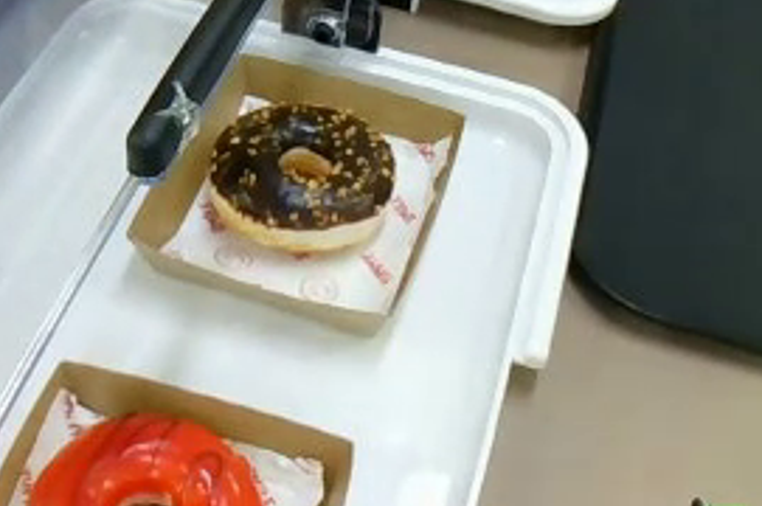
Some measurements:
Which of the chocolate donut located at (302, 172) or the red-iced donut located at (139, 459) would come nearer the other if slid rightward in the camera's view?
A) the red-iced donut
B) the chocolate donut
A
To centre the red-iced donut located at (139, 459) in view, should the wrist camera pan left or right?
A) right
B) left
B
